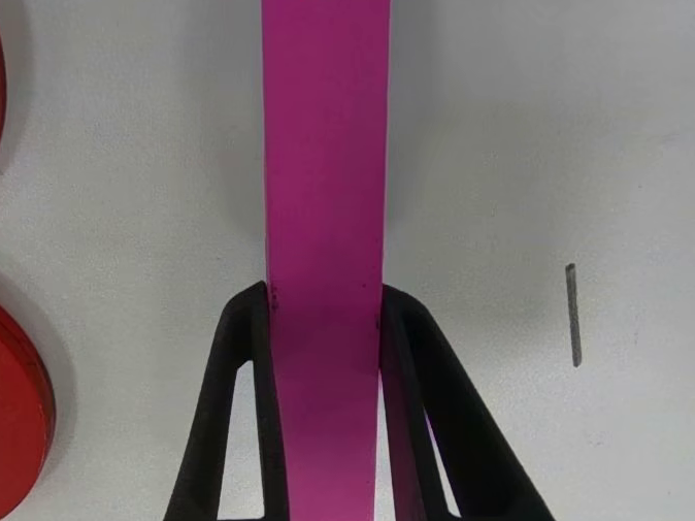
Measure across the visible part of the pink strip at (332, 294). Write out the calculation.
Real size ≈ 2.0 cm
Opposite edges: (268, 294), (382, 294)
Size in the image = 382 - 268 = 114 px
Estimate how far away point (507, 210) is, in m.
0.129
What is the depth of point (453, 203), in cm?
12.9
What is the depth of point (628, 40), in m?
0.115
